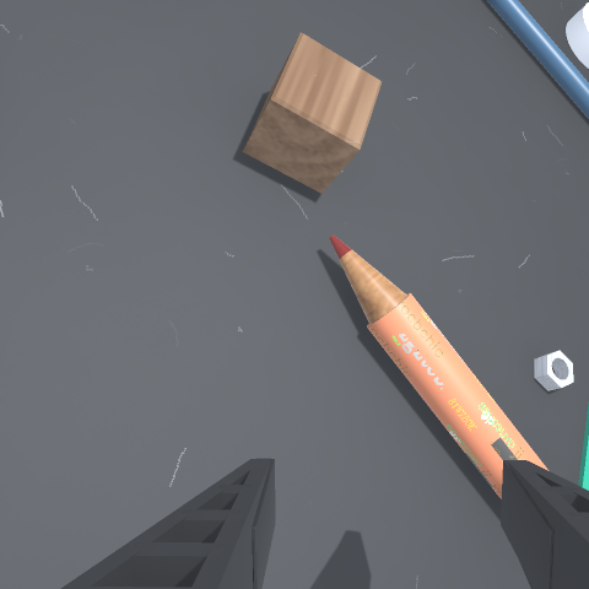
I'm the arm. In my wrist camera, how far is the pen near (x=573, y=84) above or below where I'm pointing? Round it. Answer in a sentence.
Shift 12 cm up to line up.

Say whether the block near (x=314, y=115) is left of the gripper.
Yep.

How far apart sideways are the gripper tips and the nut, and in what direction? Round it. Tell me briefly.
Maybe 7 cm right.

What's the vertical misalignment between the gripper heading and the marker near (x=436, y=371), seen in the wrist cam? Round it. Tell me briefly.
A correction of 1 cm up.

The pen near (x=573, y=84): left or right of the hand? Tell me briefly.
Right, judging by the image.

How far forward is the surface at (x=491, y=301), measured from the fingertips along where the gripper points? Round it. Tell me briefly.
The surface at (x=491, y=301): 11 cm.

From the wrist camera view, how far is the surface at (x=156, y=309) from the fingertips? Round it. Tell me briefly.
Around 8 cm, I'd say.

